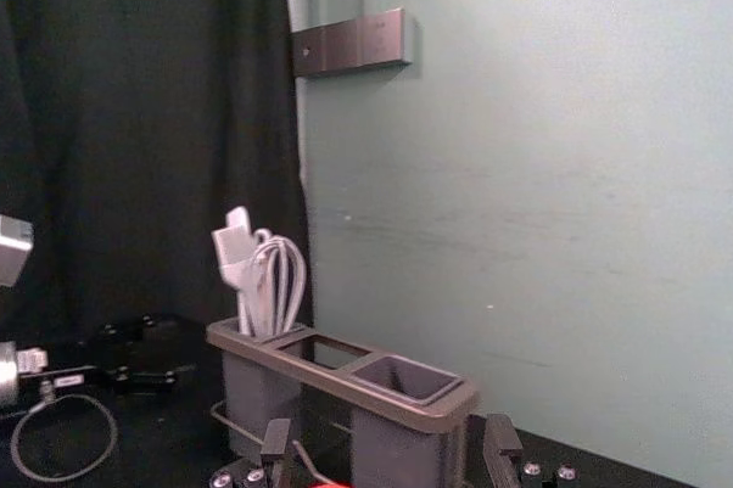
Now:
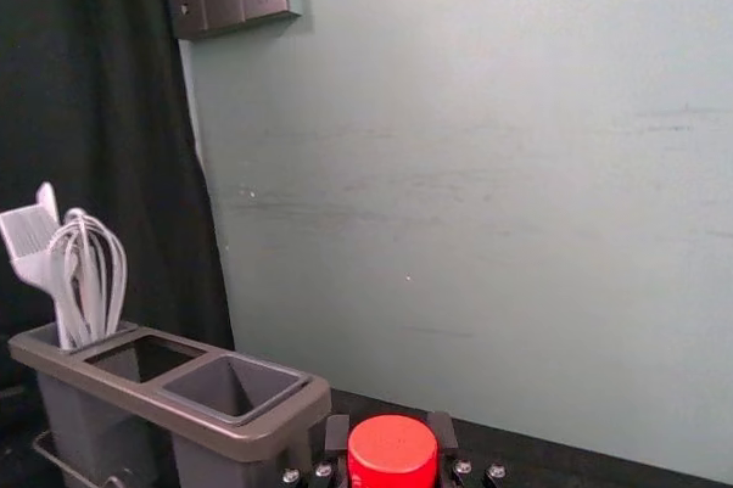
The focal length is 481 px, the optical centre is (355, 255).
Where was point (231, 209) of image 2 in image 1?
[327, 230]
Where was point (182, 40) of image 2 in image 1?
[299, 78]
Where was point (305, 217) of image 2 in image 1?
[396, 242]
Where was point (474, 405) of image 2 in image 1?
[544, 433]
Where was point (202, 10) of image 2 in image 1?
[322, 54]
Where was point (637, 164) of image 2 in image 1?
[727, 220]
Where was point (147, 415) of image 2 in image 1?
[340, 393]
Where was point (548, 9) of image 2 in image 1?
[648, 73]
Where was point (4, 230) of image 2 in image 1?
[219, 243]
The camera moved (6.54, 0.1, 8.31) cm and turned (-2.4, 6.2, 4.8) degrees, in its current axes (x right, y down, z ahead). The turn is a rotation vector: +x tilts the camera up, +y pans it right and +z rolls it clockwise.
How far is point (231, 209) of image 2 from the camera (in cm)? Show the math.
Match in image 1: (327, 230)
Lens distortion: small
Without the rotation = (327, 230) rotated by (2.4, -6.2, -4.8) degrees = (271, 214)
Disparity in x = 271 - 231 = 40 px
Pixels from centre = 271 - 355 = -84 px
Depth = (focal length · move right - pixels from centre · move ahead) / disparity = (481 · 6.54 - (-84) · 8.31) / 40 = (3145.74 - (-698.04)) / 40 = 3843.78 / 40 = 96.1 cm
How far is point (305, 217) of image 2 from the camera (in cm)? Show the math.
Match in image 1: (396, 242)
Lens distortion: small
Without the rotation = (396, 242) rotated by (2.4, -6.2, -4.8) degrees = (342, 221)
Disparity in x = 342 - 305 = 37 px
Pixels from centre = 342 - 355 = -13 px
Depth = (focal length · move right - pixels from centre · move ahead) / disparity = (481 · 6.54 - (-13) · 8.31) / 37 = (3145.74 - (-108.03)) / 37 = 3253.77 / 37 = 87.9 cm
